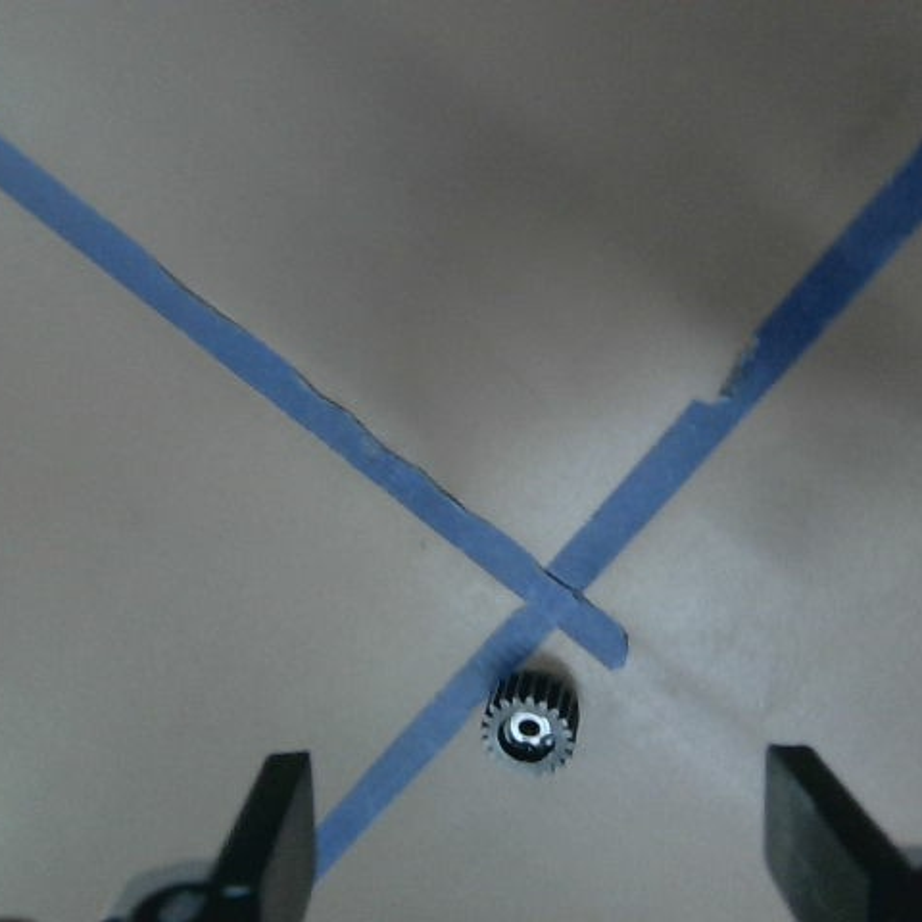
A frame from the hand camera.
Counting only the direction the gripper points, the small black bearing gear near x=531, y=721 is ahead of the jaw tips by 6.7 centimeters.
